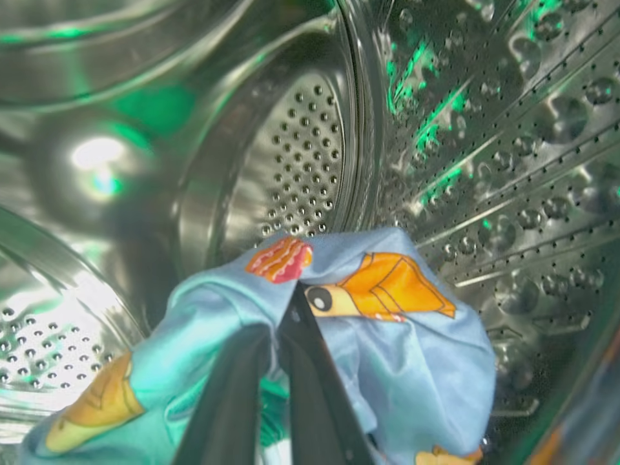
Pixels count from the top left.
Between the spot at pixel [343, 60] and the spot at pixel [98, 310], what's the distance? (in cm) Leave out the unit.
Answer:
34
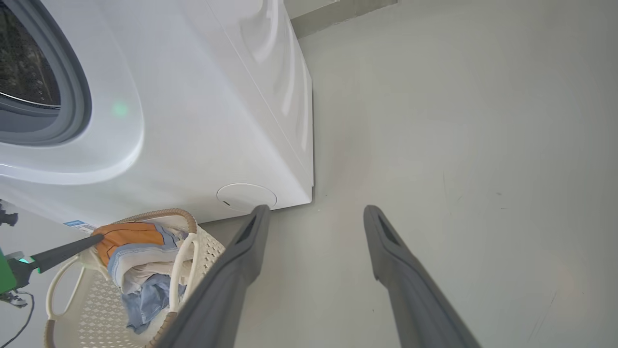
Between the spot at pixel [395, 250] and the spot at pixel [155, 200], what's the distance? (in cm) Leave out the unit.
Answer:
48
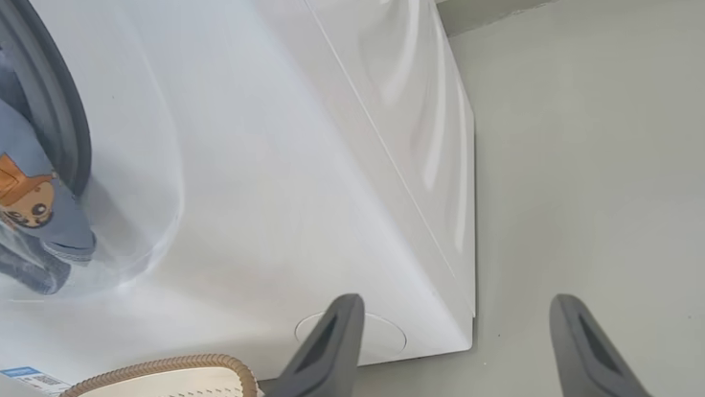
Between the spot at pixel [325, 10] and the spot at pixel [16, 257], what's the distance? (in cm) Leave out the unit.
Answer:
29
